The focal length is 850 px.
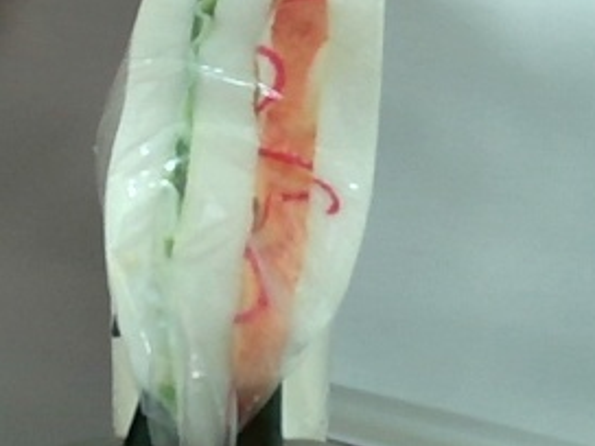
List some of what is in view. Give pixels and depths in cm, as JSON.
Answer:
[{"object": "sandwich", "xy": [246, 228], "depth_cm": 14.3}]

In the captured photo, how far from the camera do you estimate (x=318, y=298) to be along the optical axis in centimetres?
14.6

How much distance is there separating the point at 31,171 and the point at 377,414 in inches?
6.71

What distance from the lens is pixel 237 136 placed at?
14.7cm

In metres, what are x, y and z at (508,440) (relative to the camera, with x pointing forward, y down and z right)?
(0.354, 0.087, 0.085)

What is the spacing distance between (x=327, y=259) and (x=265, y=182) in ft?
0.055

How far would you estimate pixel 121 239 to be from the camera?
14.7 centimetres

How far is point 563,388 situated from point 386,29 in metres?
0.158

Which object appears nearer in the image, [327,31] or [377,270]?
[327,31]

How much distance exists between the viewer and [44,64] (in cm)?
31.1

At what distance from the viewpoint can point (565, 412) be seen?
0.346 m

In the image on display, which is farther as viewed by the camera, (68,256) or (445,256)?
(68,256)

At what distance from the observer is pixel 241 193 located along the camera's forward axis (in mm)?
145

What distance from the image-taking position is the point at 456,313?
1.092ft

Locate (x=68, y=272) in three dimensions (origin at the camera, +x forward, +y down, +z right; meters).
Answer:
(0.350, 0.020, -0.094)

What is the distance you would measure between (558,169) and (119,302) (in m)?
0.201

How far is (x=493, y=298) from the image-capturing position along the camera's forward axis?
1.076 feet

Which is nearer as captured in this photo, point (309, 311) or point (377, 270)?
point (309, 311)
